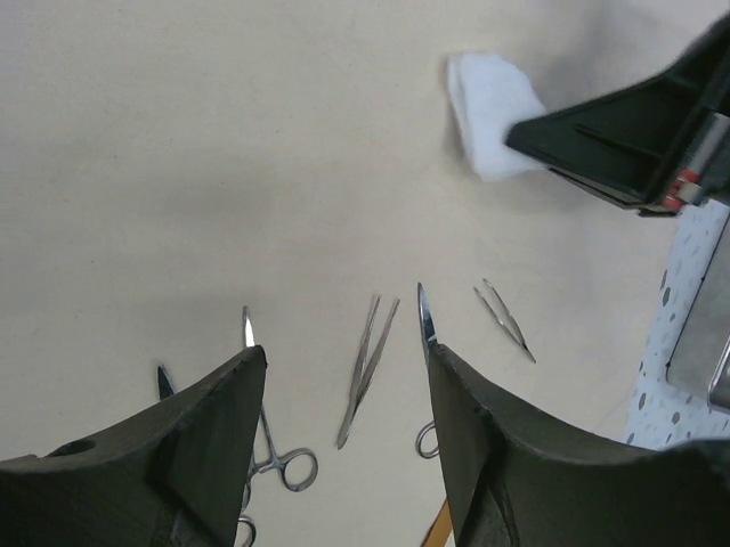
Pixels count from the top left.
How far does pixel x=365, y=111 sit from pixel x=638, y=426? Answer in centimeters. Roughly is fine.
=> 47 centimeters
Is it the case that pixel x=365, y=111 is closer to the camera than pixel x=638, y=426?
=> yep
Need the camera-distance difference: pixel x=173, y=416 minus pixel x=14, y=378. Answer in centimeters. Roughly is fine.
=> -10 centimeters
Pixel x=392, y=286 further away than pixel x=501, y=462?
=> yep
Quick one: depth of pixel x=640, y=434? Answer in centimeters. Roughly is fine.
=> 50 centimeters
